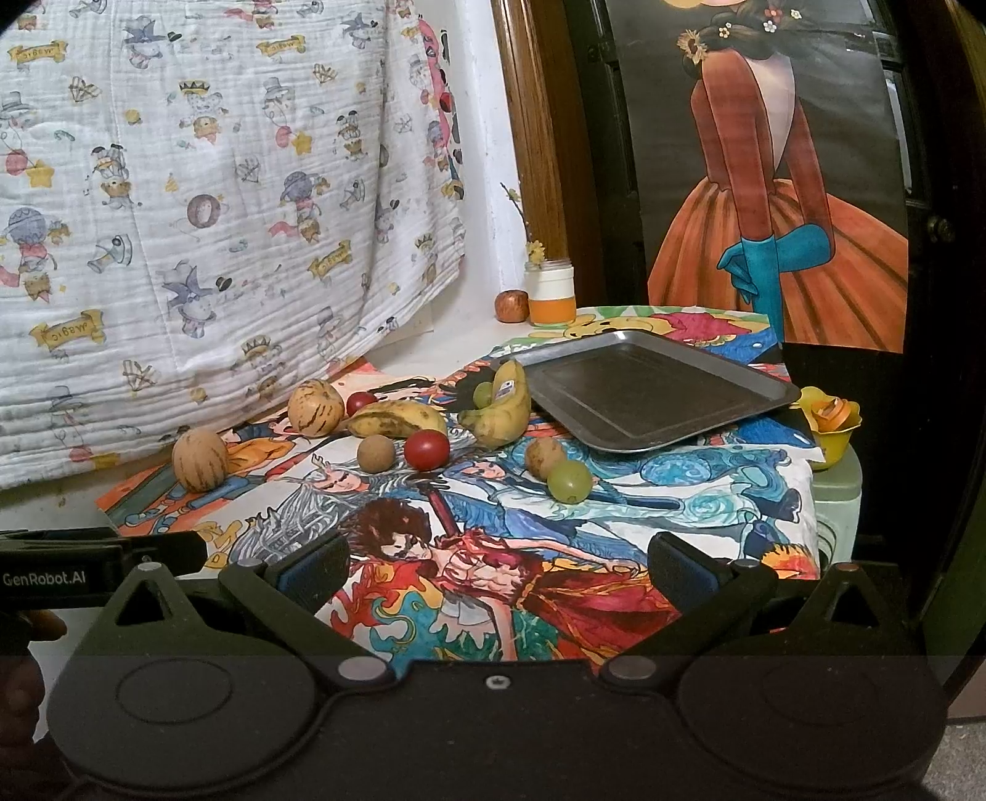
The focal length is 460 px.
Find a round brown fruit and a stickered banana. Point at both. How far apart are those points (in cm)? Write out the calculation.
Round brown fruit: at (376, 453), depth: about 31.9 cm
Stickered banana: at (503, 407), depth: about 32.7 cm
Gap in the image plane: about 9.5 cm
Depth gap = 32.7 - 31.9 = 0.8 cm
Total distance = sqrt(gap in the image plane^2 + depth gap^2) = sqrt(9.5^2 + 0.8^2) = 9.5 cm
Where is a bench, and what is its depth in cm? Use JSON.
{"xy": [426, 345], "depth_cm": 69.2}
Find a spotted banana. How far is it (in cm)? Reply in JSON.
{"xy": [398, 421], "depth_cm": 35.6}
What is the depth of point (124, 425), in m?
0.31
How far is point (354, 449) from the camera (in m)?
0.36
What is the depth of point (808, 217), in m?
0.70
